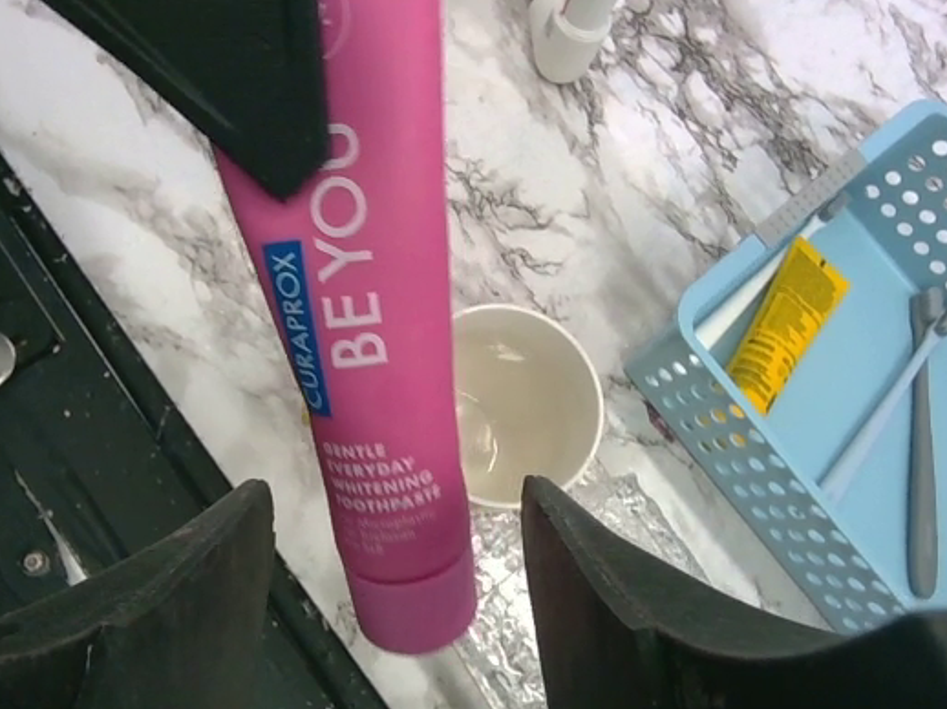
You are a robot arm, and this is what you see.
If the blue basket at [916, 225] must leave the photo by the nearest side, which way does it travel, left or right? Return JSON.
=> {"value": "right"}
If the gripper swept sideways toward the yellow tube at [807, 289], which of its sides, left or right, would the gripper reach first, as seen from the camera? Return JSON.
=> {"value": "left"}
